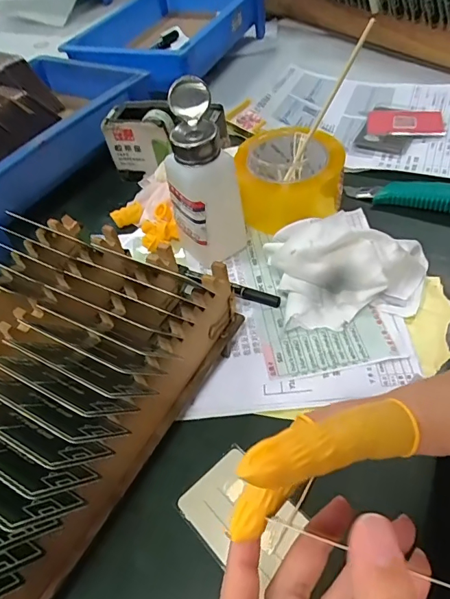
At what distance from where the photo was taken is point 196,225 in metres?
0.390

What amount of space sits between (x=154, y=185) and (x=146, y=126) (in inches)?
2.51

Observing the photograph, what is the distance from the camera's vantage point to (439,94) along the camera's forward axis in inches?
22.31

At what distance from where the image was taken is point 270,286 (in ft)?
1.313

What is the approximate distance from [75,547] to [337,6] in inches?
29.98

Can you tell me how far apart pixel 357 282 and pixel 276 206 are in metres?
0.114

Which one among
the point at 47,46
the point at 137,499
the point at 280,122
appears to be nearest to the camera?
the point at 137,499

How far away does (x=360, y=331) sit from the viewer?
1.174 ft

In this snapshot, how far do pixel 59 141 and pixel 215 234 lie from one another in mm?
212

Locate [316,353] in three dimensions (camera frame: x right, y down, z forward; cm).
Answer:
(7.3, 4.3, 35.2)

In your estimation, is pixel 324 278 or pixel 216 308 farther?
pixel 324 278

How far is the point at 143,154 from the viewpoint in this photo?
50.3 centimetres

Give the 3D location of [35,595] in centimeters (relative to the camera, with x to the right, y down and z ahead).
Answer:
(-10.4, 16.3, 24.3)

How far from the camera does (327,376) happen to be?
337 mm

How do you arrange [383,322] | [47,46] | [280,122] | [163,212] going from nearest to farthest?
[383,322] → [163,212] → [280,122] → [47,46]

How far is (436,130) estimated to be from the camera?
1.673ft

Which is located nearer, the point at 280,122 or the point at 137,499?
the point at 137,499

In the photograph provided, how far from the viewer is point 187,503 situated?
289 millimetres

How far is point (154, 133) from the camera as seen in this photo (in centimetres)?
47.8

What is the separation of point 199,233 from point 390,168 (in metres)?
0.244

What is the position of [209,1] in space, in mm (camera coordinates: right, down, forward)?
(-25, -490, 725)

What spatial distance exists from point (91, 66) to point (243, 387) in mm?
496

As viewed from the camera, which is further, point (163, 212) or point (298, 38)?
point (298, 38)
